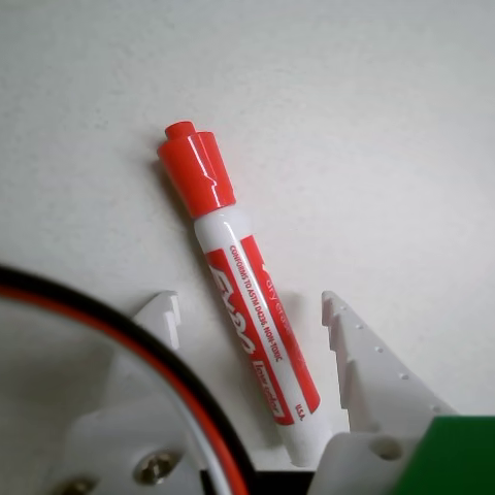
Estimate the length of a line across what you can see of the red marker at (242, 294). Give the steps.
True size ≈ 1.9 cm
Opposite edges: (224, 303), (272, 282)
Size in the image = sqrt((272 - 224)^2 + (303 - 282)^2) = 52 px
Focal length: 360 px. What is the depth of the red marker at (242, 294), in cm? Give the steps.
Distance from the camera = focal length * true size / size in the image = 360 * 1.9 / 52 = 13.2 cm
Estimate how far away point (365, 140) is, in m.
0.155
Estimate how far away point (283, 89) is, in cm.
14.4
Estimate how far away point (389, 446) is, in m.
0.071
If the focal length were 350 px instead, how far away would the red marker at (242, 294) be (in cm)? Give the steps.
Distance from the camera = focal length * true size / size in the image = 350 * 1.9 / 52 = 12.8 cm
